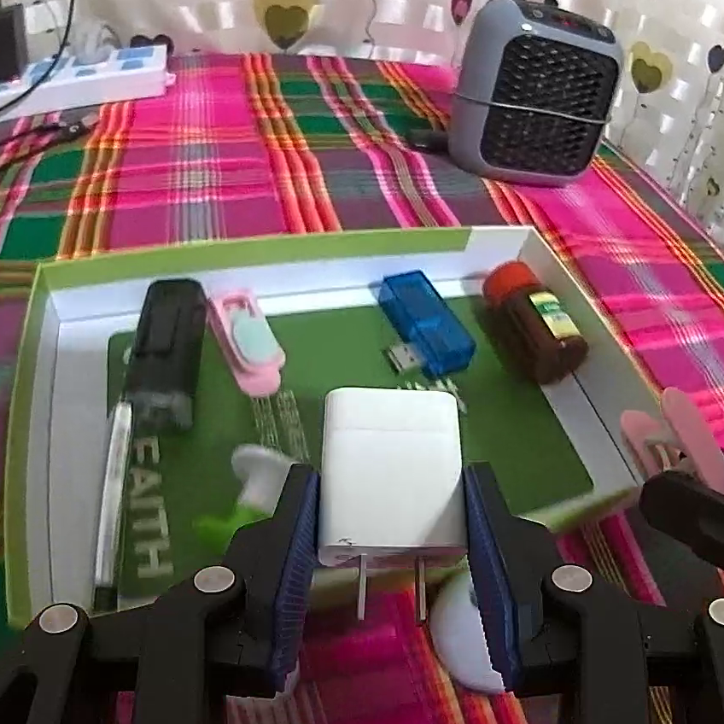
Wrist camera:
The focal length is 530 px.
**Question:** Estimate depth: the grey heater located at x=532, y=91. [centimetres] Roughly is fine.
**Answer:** 31 cm

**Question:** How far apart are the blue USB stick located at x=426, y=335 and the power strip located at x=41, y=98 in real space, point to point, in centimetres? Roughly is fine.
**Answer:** 37 cm

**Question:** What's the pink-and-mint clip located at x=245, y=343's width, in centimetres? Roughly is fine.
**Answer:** 2 cm

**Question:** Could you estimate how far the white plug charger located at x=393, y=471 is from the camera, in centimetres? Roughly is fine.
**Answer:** 11 cm

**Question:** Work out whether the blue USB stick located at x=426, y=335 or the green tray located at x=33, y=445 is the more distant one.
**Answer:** the blue USB stick

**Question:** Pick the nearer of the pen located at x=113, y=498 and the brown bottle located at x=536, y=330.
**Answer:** the pen

